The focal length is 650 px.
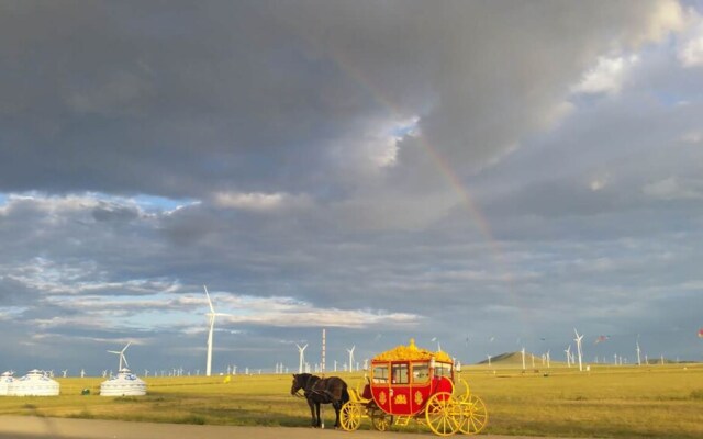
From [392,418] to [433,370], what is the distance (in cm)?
355

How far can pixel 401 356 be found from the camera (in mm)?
27750

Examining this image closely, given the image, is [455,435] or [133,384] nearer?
[455,435]

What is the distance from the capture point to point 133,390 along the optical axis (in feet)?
256

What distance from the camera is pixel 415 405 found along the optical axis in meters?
26.8

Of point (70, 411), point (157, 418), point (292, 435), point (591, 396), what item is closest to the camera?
point (292, 435)

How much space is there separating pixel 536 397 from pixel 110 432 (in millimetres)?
40770

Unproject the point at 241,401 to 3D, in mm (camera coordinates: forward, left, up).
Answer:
(58969, 9949, -16383)

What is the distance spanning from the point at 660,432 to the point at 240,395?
177 ft

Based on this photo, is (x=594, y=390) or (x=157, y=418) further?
(x=594, y=390)

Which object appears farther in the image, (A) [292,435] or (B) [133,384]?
(B) [133,384]

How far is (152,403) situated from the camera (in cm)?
5622

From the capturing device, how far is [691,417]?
113 ft

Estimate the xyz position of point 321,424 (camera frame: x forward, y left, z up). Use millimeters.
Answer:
(30656, 1415, -9598)

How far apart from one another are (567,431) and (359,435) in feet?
28.4

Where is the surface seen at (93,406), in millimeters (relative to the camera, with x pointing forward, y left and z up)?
(51656, 20335, -14785)

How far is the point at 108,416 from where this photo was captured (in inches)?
1519

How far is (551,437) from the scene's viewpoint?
77.3 feet

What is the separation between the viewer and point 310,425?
3119 cm

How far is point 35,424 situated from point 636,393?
53520mm

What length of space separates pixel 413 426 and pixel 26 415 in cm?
2560

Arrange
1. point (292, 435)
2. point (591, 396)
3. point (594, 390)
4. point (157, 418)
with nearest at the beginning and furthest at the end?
point (292, 435), point (157, 418), point (591, 396), point (594, 390)

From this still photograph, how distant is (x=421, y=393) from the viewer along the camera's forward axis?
2673 cm
